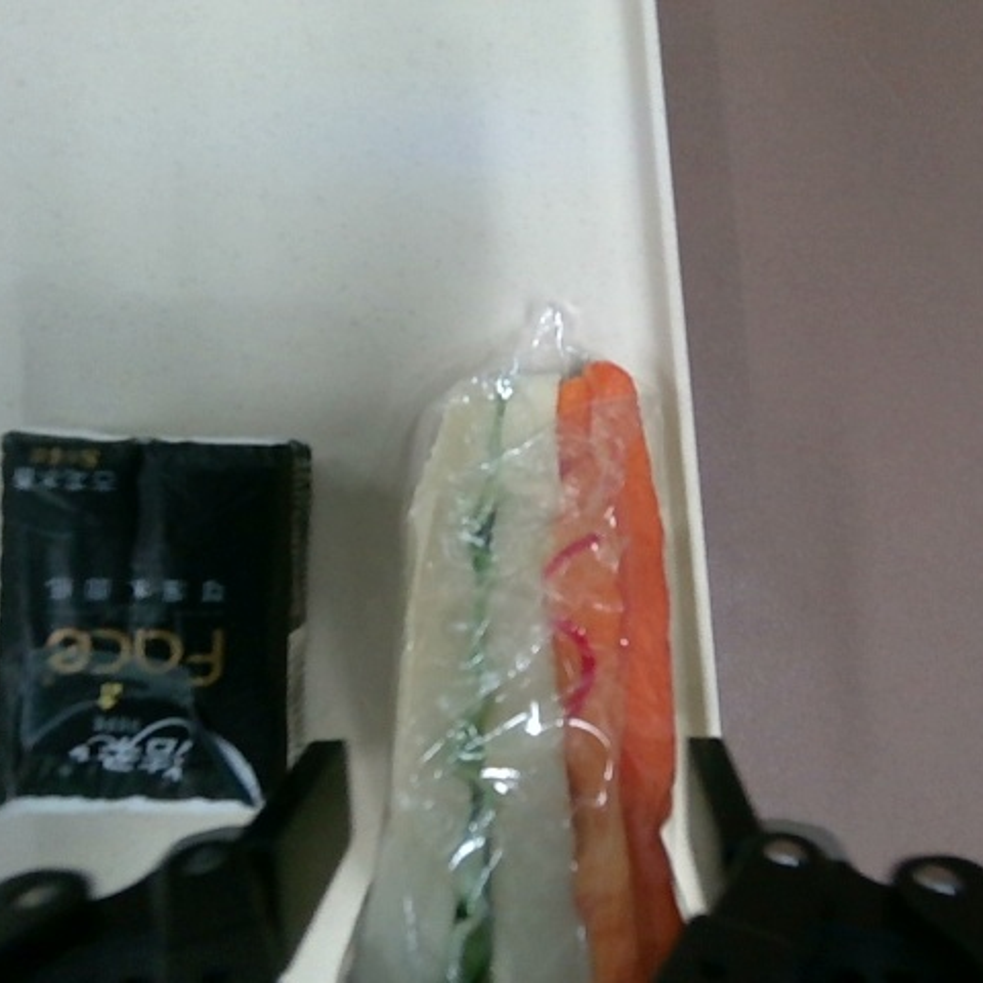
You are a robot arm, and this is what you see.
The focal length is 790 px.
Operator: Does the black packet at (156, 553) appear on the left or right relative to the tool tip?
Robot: left
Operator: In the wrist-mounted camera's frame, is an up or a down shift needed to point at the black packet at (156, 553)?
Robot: up
